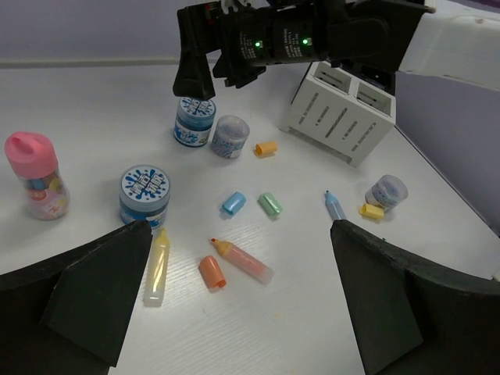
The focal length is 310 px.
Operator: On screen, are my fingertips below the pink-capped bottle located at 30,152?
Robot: yes
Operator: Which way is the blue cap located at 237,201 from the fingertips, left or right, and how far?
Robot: 0.017 meters to the left
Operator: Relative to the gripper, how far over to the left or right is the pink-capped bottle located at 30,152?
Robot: 0.212 meters to the left
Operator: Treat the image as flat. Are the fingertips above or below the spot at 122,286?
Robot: above
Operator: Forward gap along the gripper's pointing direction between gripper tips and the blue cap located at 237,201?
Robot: approx. 0.212 meters
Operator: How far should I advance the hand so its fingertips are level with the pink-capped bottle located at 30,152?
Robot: approx. 0.136 meters
